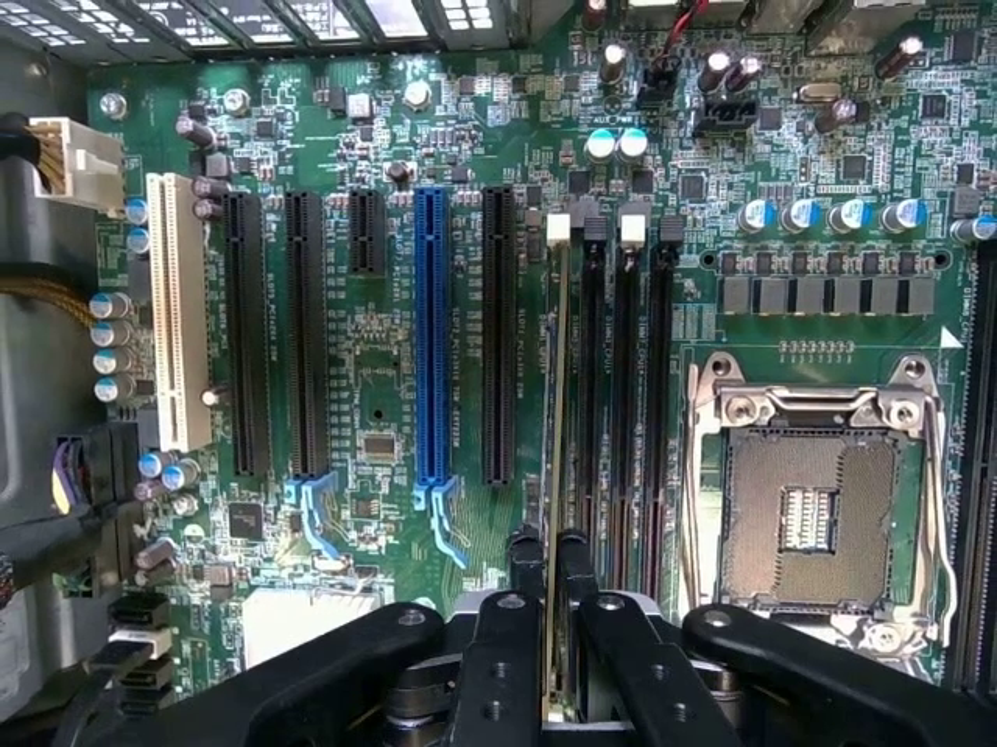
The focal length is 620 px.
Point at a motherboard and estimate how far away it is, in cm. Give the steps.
Position in the image: (594, 280)
Endpoints: (98, 355), (971, 339)
Size in pixels = sqrt((971 - 98)^2 + (355 - 339)^2) = 873 px
Real size: about 26.9 cm
Distance = focal length * real size / size in pixels = 620 * 26.9 / 873 = 19.1 cm
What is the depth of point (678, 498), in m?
0.190
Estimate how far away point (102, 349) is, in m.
0.208
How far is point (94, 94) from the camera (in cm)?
19.6
